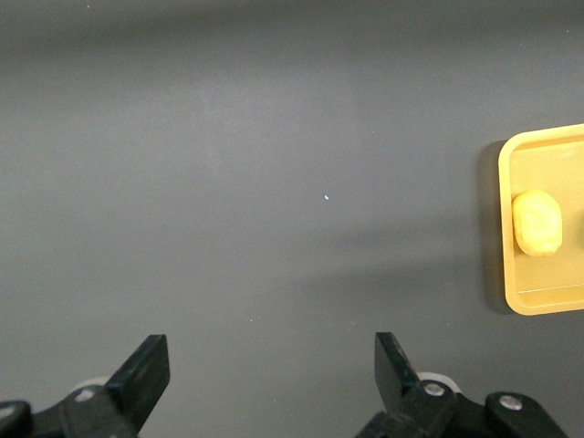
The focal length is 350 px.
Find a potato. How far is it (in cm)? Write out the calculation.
Position in the image: (537, 222)
Endpoints: (535, 190), (540, 255)
Span in the image = √((540 − 535)² + (255 − 190)²) = 65 px
Actual span ≈ 8.9 cm
Distance = focal length × actual span / span in the image = 350 × 8.9 / 65 = 47.9 cm
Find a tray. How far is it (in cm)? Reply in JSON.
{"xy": [508, 229], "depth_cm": 49.3}
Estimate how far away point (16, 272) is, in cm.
55.8
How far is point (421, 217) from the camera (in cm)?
52.3
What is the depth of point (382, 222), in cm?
52.6
